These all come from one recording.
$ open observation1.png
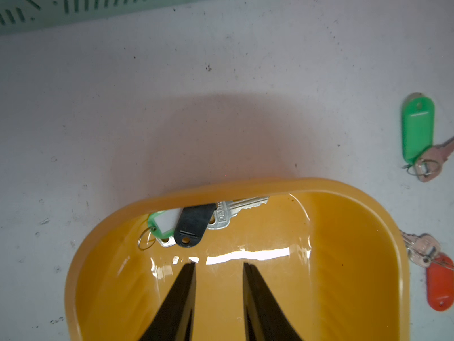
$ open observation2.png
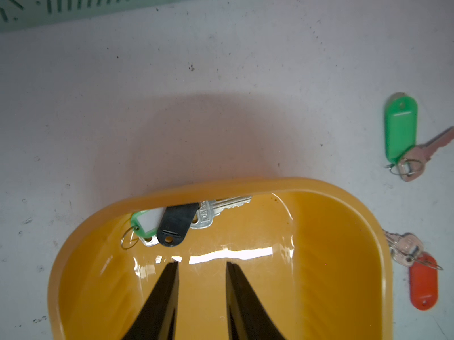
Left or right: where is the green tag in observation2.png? Right.
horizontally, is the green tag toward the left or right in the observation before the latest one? Right.
